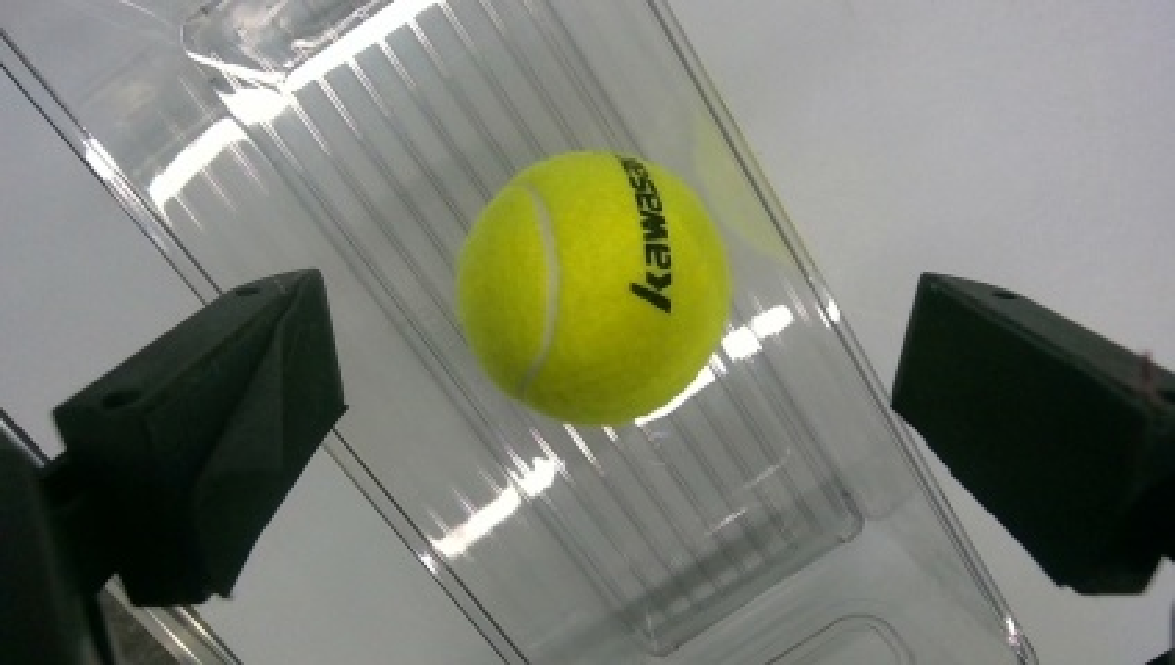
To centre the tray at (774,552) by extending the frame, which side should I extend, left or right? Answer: Right.
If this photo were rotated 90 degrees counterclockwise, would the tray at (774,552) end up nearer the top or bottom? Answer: Top.
